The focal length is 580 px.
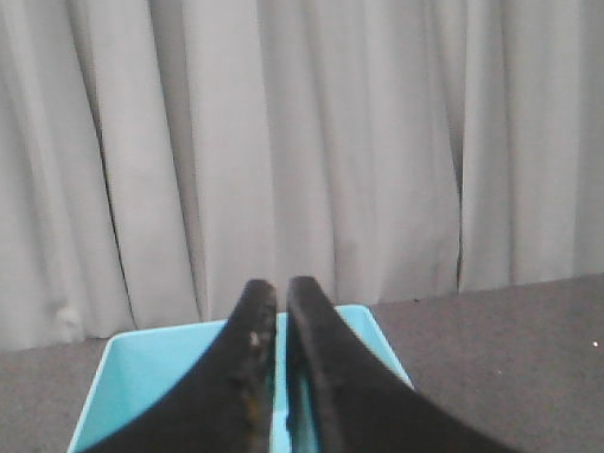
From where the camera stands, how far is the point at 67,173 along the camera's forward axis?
2.233 feet

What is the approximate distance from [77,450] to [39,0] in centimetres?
47.5

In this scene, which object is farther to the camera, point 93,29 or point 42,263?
point 42,263

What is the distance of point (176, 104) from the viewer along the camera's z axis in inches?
28.41

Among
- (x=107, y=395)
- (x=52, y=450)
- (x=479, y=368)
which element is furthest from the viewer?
(x=479, y=368)

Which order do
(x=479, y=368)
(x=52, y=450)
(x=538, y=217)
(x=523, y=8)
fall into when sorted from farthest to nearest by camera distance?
(x=538, y=217) → (x=523, y=8) → (x=479, y=368) → (x=52, y=450)

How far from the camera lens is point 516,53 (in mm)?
762

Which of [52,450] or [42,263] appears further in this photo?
[42,263]

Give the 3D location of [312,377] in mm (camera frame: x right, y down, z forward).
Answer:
(1, 20, 80)

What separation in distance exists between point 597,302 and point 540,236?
112mm

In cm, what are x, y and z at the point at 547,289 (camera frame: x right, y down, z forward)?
(32.9, 8.4, 81.6)

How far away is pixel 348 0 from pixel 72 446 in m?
0.550

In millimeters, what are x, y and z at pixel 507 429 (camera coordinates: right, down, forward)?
(184, 181, 555)

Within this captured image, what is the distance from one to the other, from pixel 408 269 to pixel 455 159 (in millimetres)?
157

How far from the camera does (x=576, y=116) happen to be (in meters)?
0.774

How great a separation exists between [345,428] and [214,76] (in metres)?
0.656

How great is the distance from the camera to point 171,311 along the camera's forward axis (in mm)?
772

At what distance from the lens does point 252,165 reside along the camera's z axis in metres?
0.719

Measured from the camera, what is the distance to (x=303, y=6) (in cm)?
68.5

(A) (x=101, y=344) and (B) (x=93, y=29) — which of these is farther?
(A) (x=101, y=344)

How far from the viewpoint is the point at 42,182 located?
2.280ft

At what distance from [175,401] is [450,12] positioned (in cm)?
72.6

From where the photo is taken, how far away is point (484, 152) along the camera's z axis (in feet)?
2.462
